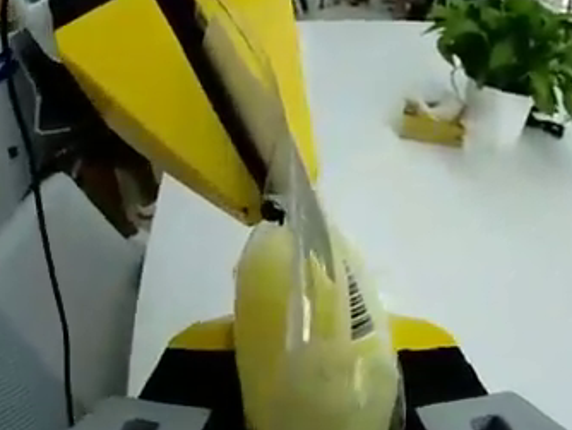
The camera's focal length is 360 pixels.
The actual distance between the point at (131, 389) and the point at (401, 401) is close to 14.0 inches.
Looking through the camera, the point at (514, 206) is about 20.2 inches away.
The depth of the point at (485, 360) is 13.0 inches.
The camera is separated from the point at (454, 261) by 17.5 inches.
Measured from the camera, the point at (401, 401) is 2.6 inches away.
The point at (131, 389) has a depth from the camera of 12.9 inches.
